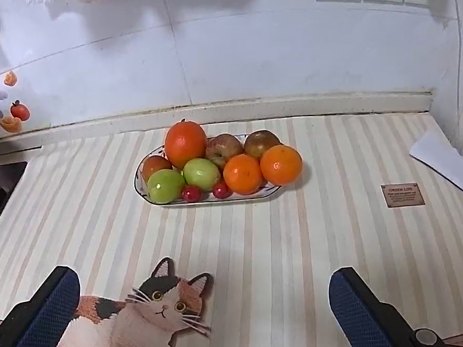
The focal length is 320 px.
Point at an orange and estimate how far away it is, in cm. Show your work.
Pixel: (240, 174)
Edges: (236, 155), (248, 194)
Size in the image = sqrt((248 - 236)^2 + (194 - 155)^2) = 41 px
Physical size ≈ 6.4 cm
Depth = focal length * physical size / size in the image = 320 * 6.4 / 41 = 50.0 cm
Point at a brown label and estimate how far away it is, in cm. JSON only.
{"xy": [407, 194], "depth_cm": 45.4}
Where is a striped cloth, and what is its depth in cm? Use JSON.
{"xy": [433, 259], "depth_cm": 36.8}
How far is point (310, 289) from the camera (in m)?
0.391
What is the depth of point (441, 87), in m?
0.540
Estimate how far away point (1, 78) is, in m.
0.632
